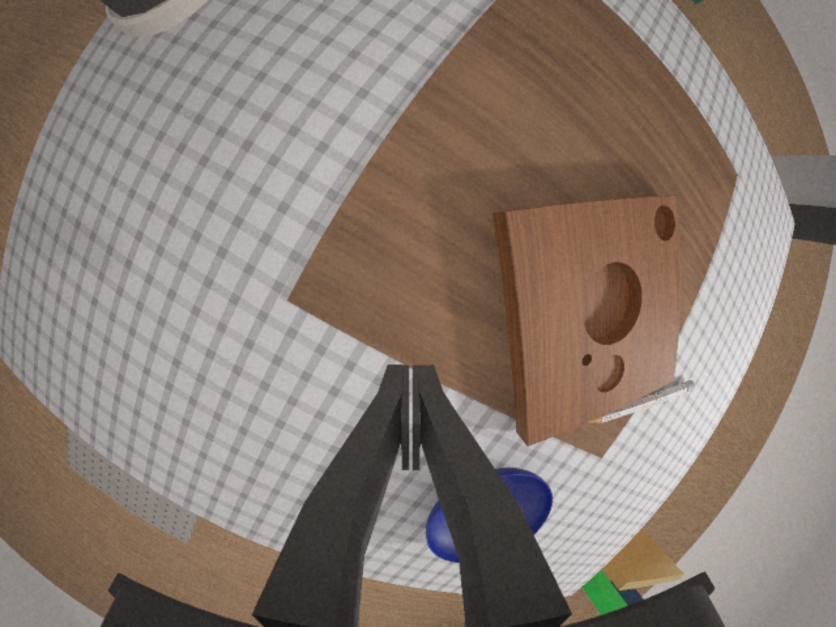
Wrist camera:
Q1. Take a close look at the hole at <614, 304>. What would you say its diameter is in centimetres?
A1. 5 cm

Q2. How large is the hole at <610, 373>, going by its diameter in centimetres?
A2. 3 cm

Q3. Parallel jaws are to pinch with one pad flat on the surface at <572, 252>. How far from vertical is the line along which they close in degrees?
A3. 0°

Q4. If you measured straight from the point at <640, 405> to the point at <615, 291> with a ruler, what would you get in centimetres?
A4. 10 cm

